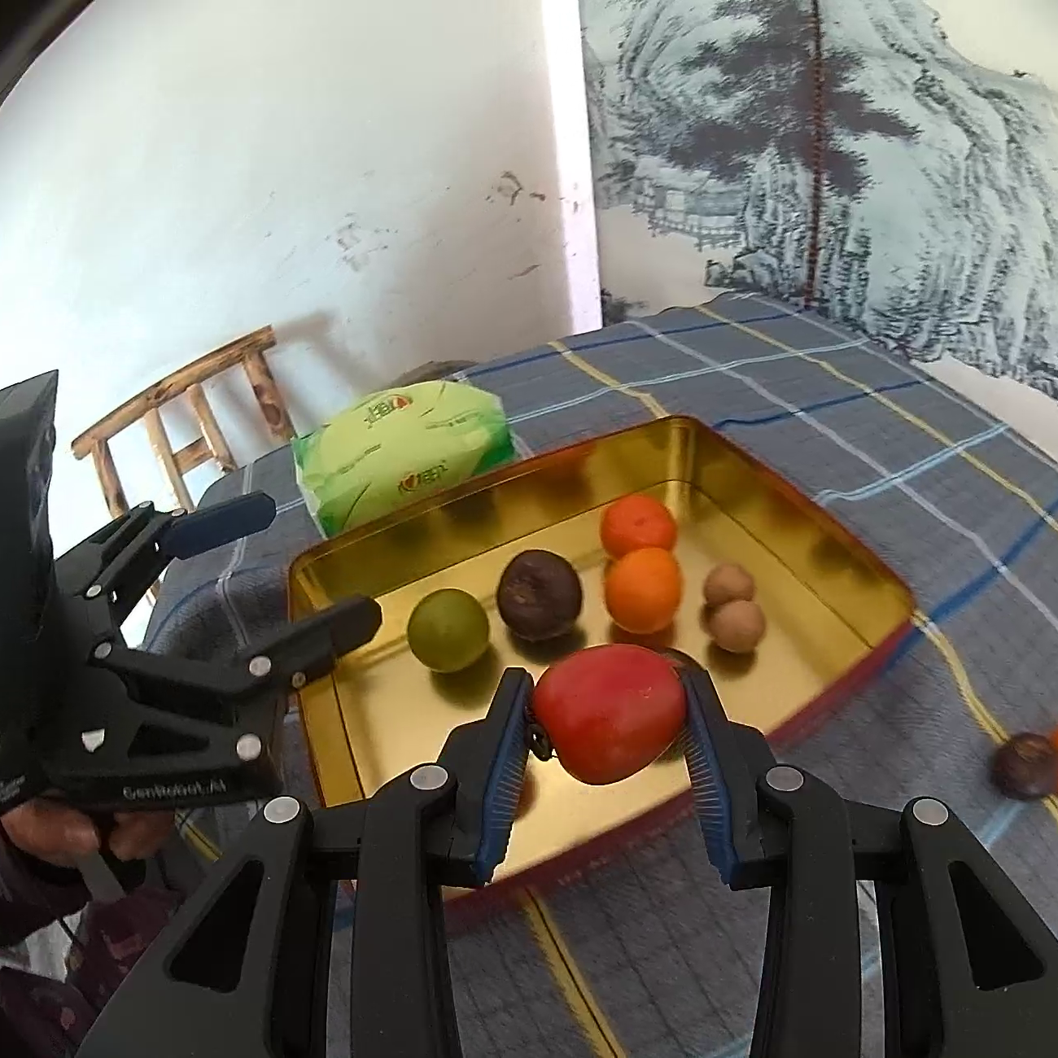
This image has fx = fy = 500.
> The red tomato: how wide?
0.03 meters
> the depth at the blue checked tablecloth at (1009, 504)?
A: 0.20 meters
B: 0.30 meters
B: 0.30 meters
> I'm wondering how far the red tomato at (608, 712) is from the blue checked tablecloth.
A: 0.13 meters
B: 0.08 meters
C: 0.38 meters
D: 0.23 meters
C: 0.38 meters
